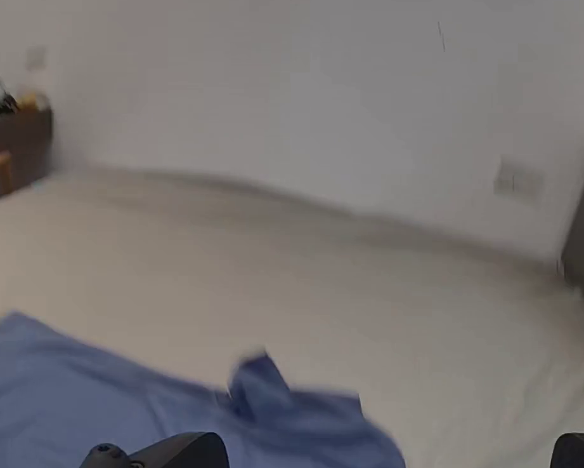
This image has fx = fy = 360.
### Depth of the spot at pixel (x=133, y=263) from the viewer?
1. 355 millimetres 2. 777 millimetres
2. 777 millimetres

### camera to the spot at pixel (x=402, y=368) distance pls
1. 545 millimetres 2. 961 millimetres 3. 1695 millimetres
1. 545 millimetres

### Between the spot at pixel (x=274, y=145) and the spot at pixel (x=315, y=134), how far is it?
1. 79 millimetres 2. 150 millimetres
2. 150 millimetres

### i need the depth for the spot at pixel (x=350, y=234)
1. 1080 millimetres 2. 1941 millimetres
1. 1080 millimetres

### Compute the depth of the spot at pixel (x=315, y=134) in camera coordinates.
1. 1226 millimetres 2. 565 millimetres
1. 1226 millimetres

